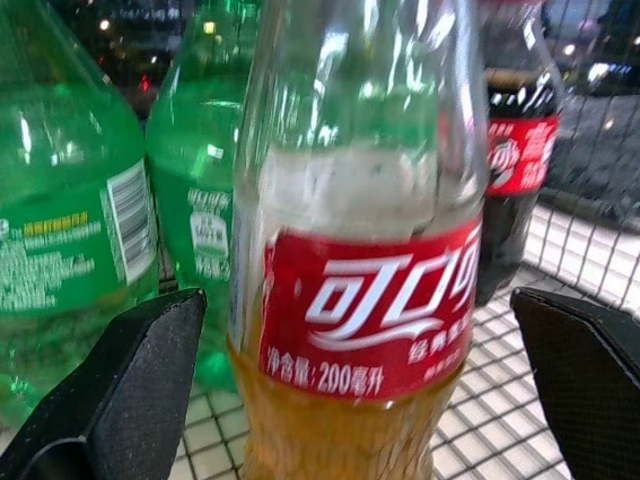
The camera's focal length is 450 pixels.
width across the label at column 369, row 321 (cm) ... 4.1
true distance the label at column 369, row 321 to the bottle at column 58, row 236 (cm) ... 8.3
